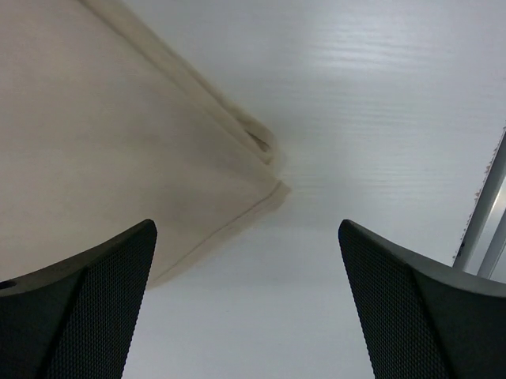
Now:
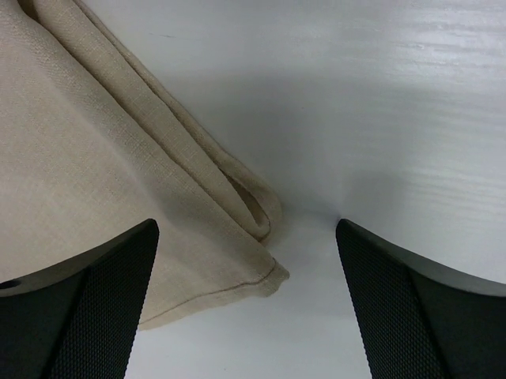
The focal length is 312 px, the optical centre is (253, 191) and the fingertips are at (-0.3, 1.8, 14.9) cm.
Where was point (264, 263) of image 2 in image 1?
[271, 179]
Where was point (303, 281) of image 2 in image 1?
[300, 200]
